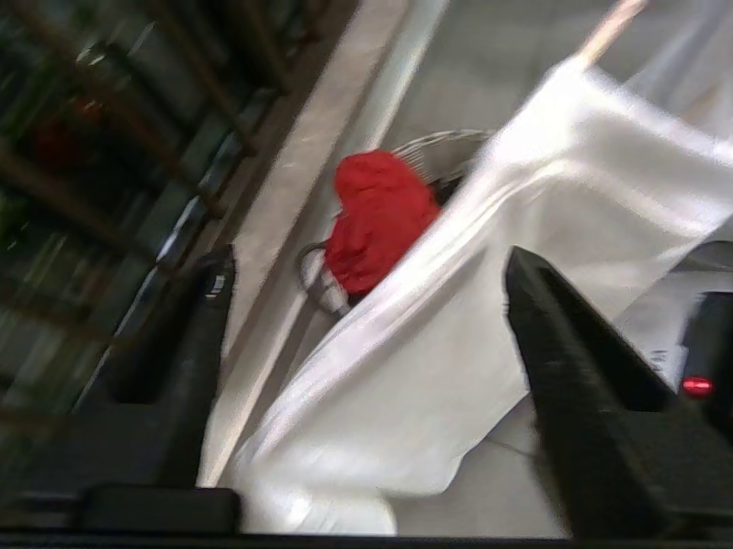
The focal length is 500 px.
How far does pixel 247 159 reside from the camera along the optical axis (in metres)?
0.856

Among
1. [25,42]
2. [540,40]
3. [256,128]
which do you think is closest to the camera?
[25,42]

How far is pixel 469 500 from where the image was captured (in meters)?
0.867

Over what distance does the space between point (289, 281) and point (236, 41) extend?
1.371 feet

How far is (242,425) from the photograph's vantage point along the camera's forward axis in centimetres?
95.4

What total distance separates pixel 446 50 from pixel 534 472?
985mm

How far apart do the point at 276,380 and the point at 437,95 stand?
2.527ft

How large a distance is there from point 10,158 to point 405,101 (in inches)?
33.18

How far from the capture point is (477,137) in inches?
31.15

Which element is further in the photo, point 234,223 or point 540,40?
point 540,40

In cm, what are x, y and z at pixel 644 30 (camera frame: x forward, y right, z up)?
(116.5, 62.1, 54.9)

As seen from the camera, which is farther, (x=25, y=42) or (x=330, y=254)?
(x=330, y=254)

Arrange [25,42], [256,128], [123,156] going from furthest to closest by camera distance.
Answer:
[256,128], [123,156], [25,42]

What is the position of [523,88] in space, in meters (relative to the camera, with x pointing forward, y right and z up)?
(1.173, 0.358, 0.428)

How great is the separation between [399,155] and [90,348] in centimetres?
55.9

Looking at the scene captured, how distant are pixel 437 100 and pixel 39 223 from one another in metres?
0.918

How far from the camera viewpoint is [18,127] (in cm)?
54.6

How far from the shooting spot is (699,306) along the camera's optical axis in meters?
0.687

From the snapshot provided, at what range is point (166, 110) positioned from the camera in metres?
0.705

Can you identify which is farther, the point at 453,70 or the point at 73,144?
the point at 453,70

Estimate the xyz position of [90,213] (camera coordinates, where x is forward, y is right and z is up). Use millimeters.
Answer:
(638, -371, 83)

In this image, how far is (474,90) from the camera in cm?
120.0

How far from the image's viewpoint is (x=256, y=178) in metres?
0.857
